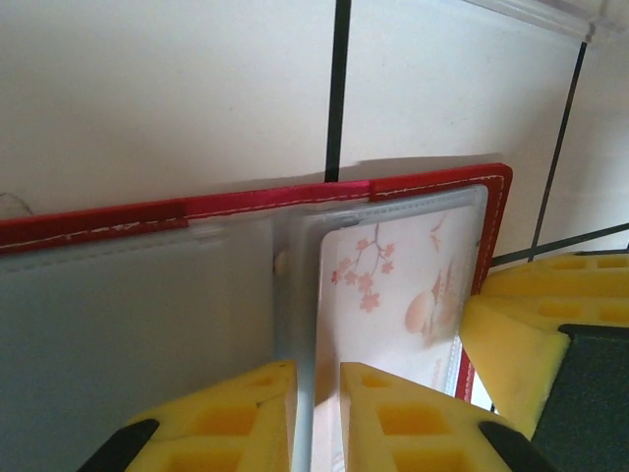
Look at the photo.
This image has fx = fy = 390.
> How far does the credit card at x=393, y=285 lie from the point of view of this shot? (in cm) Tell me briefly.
It's roughly 10.4 cm from the lens.
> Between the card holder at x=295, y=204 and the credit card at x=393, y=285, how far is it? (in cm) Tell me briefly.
About 3.7 cm apart.
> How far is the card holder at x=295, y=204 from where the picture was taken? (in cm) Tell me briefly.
That's 8.6 cm.
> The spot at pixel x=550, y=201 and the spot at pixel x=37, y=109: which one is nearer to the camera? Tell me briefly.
Going with the spot at pixel x=37, y=109.
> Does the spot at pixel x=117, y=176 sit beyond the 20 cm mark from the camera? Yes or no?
No
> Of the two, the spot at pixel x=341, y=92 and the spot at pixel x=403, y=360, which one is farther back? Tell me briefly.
I'd go with the spot at pixel x=403, y=360.
